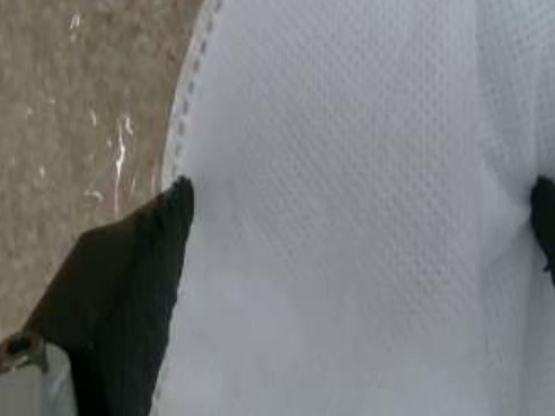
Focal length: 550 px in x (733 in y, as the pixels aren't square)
point (283, 289) depth from viewpoint (millimetres) = 158
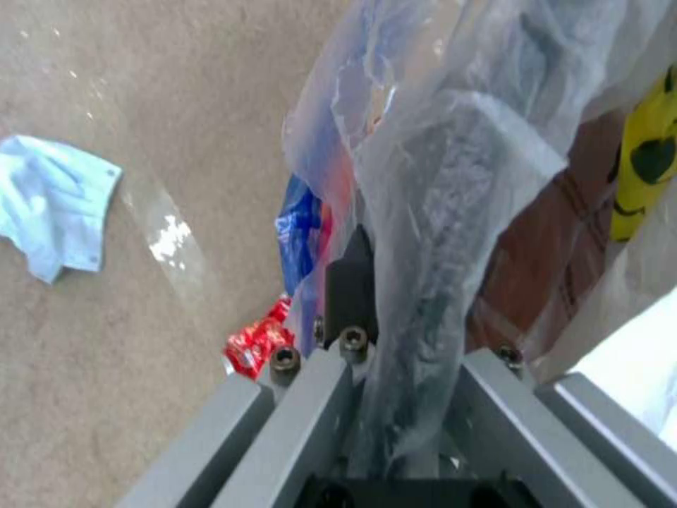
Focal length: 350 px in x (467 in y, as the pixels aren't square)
the red wrapper at (257, 341) depth from viewpoint (millimetres) = 362
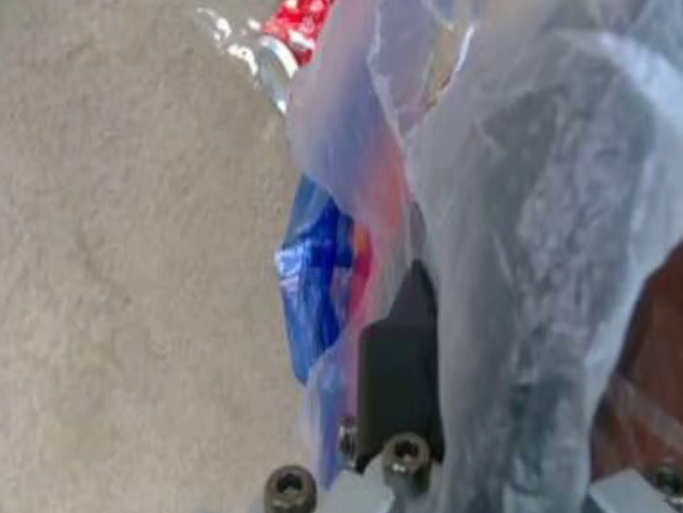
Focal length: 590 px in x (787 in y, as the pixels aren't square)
point (2, 287) depth from viewpoint (millimetres) = 379
